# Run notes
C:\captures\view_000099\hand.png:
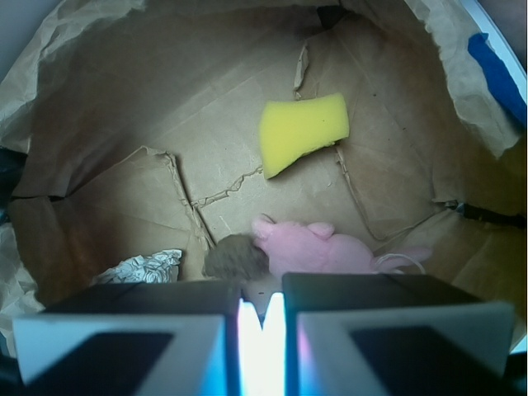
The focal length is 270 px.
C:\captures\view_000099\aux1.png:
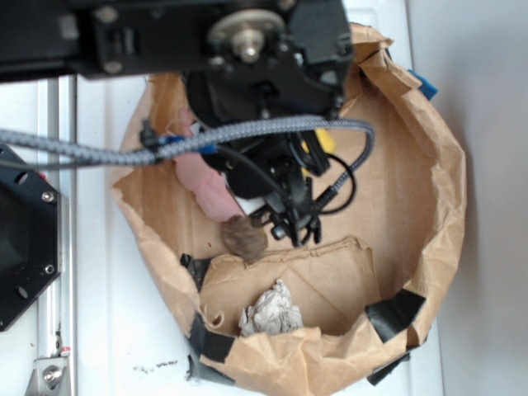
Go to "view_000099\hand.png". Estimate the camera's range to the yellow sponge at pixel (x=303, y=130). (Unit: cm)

15.7

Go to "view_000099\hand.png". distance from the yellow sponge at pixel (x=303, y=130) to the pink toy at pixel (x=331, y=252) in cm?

7.3

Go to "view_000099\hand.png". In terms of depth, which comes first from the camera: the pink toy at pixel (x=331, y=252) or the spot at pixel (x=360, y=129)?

pink toy at pixel (x=331, y=252)

